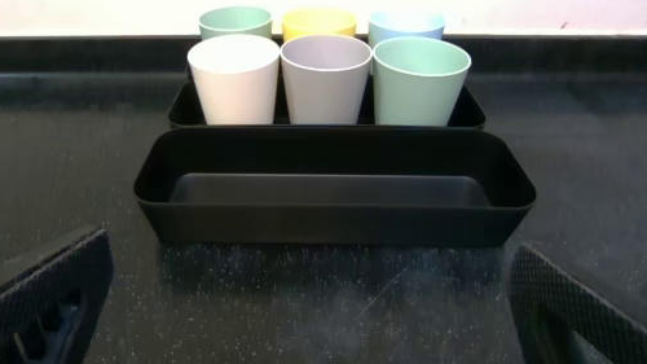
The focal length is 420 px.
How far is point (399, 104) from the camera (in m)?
0.323
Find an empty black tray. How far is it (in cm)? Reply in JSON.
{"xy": [330, 139], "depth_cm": 32.7}
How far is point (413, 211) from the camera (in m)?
0.257
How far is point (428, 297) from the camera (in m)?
0.254
